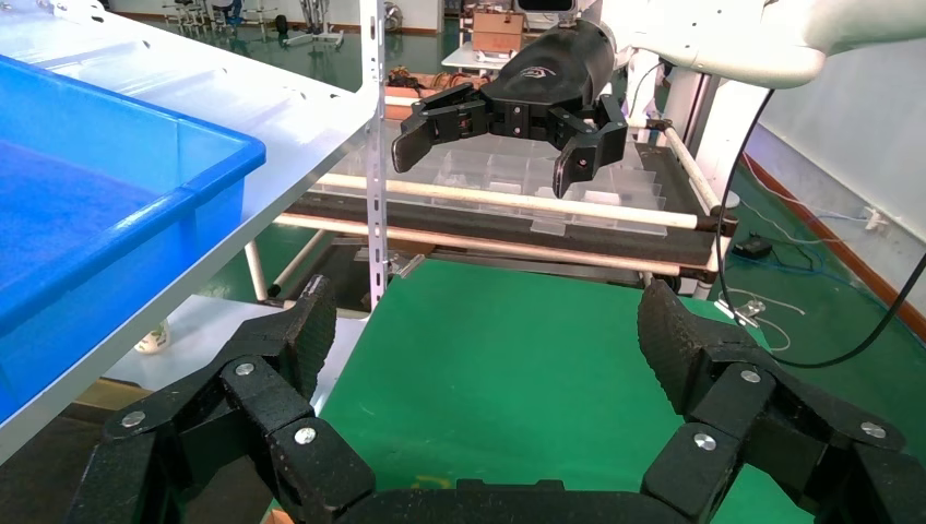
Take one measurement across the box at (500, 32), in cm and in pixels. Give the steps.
Real span ≈ 34.1 cm
Opposite edges: (473, 32), (522, 32)
Span in the image = 522 - 473 = 49 px
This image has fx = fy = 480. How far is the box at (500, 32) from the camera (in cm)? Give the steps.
Distance = focal length * real span / span in the image = 480 * 34.1 / 49 = 334.0 cm
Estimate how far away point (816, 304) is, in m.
2.183
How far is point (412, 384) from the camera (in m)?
0.597
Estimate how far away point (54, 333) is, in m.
0.218
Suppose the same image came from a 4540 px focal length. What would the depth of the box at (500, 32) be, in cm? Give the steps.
Distance = focal length * real span / span in the image = 4540 * 34.1 / 49 = 3159.5 cm
